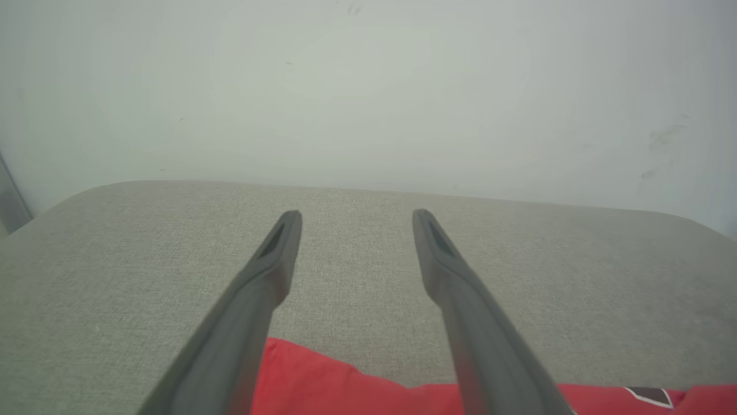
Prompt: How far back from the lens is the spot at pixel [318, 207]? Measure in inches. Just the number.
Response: 15.6

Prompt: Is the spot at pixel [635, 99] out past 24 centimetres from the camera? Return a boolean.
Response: true

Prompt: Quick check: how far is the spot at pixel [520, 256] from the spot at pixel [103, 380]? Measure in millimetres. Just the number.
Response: 392

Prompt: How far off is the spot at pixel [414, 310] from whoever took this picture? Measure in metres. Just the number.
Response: 0.248

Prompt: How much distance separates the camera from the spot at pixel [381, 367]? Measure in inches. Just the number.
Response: 8.0

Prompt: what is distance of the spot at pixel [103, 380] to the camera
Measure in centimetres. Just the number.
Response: 17.4

